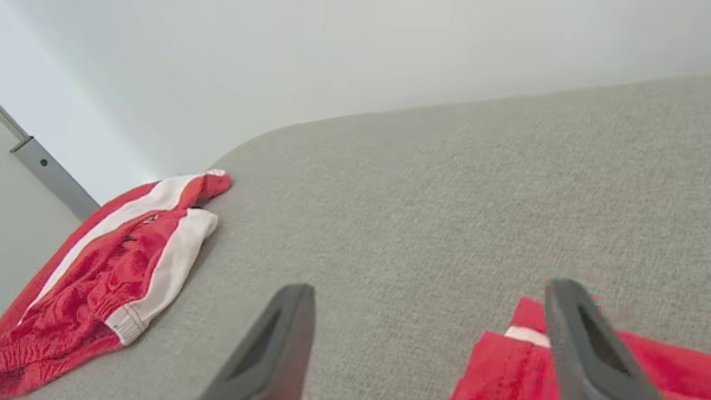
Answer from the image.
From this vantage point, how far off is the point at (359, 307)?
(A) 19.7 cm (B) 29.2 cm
B

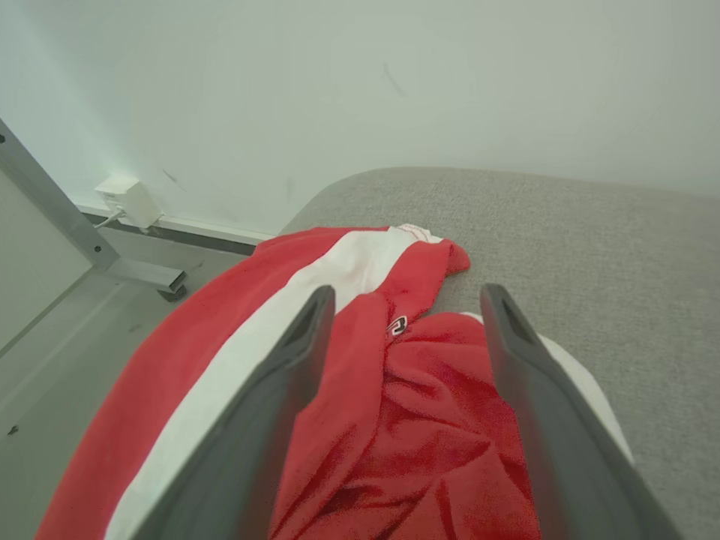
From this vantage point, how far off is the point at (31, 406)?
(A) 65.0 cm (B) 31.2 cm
A

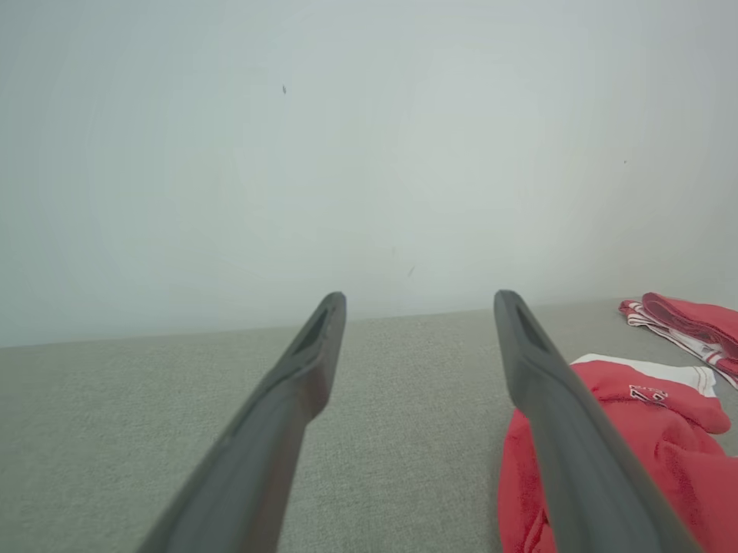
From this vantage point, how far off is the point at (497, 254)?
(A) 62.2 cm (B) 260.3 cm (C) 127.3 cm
A

